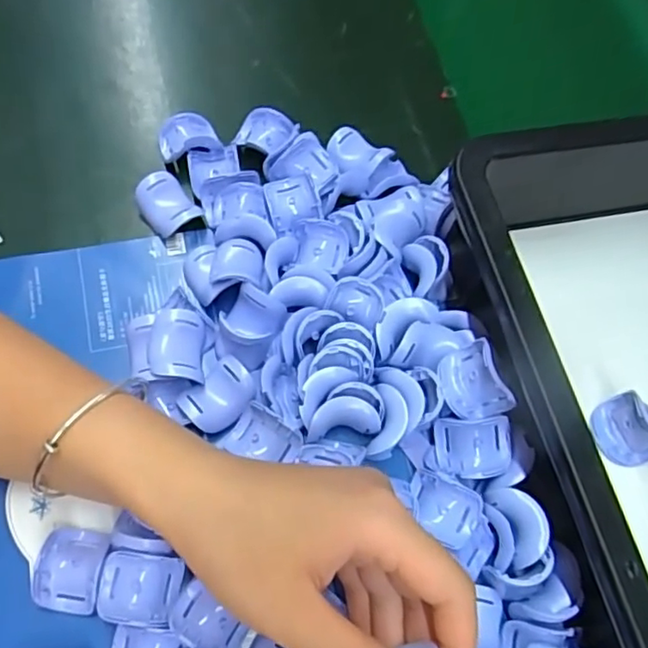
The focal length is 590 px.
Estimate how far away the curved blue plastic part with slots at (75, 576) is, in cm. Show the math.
Edge pixels: (78, 528), (58, 612)
Real size: about 4.1 cm
Apparent size = sqrt((78 - 58)^2 + (612 - 528)^2) = 86 px
Distance = focal length * real size / apparent size = 590 * 4.1 / 86 = 28.1 cm
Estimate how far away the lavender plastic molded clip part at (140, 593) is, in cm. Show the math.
Edge pixels: (98, 584), (178, 595)
Real size: about 3.7 cm
Apparent size = sqrt((178 - 98)^2 + (595 - 584)^2) = 81 px
Distance = focal length * real size / apparent size = 590 * 3.7 / 81 = 27.0 cm
